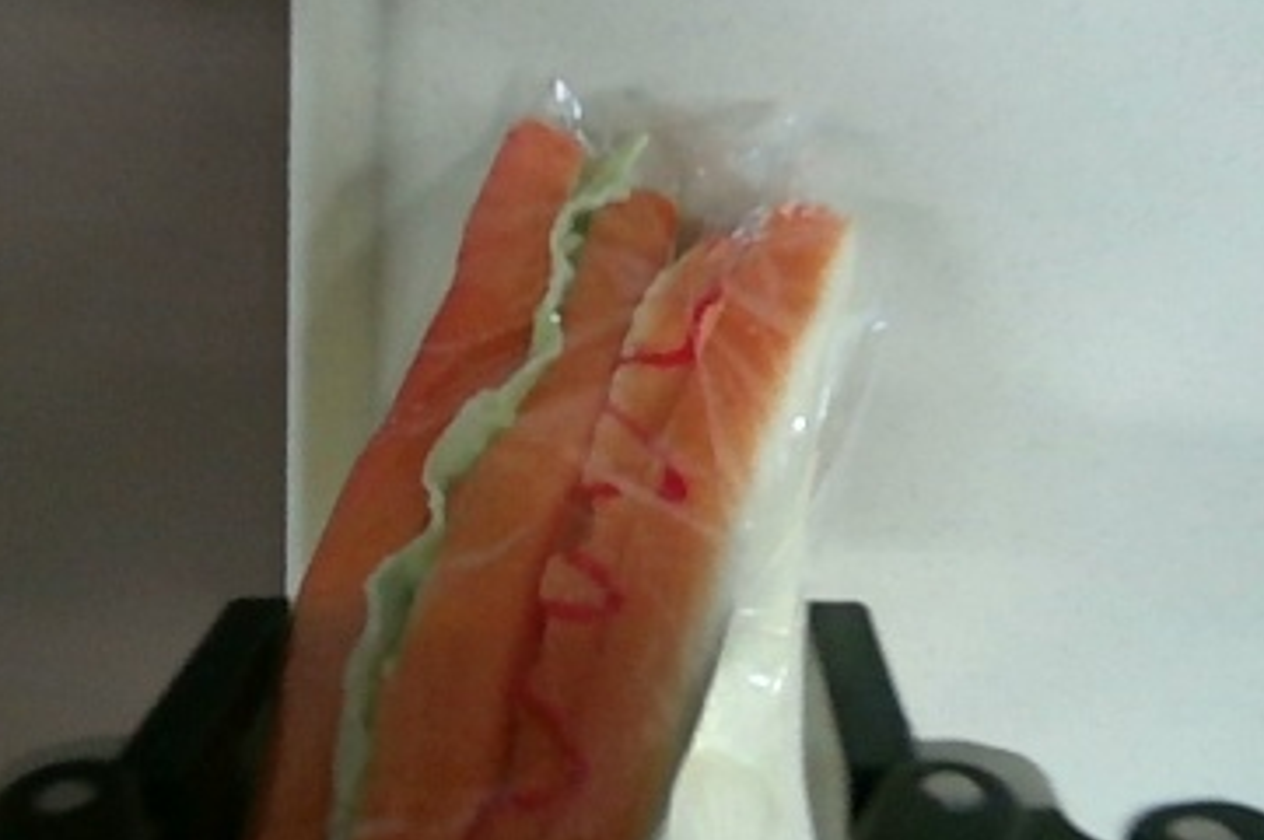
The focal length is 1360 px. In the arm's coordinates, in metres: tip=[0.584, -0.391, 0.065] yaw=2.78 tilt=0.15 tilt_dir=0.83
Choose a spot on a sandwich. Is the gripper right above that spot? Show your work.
Sandwich: at (561, 554)
Where the gripper would land: (556, 656)
Error right in the picture ≈ 0.004 m
Error up in the picture ≈ 0.024 m
Picture right, in the arm's axes = (cos(yaw), sin(yaw)) = (cos(2.78), sin(2.78)) = (-0.935, 0.354)
Picture up, in the arm's axes = (-sin(yaw), cos(yaw)) = (-0.354, -0.935)
Move = error right * picture right + error up * picture up = 0.004 * (-0.935, 0.354) + 0.024 * (-0.354, -0.935) = (-0.012, -0.021) m
New position = tip + move = (0.584, -0.391) + (-0.012, -0.021) = (0.572, -0.412) m
Distance to move = sqrt((-0.012)^2 + (-0.021)^2) = 0.024 m
Lined up (within 0.02 m)? 0.024 >= 0.02, so no
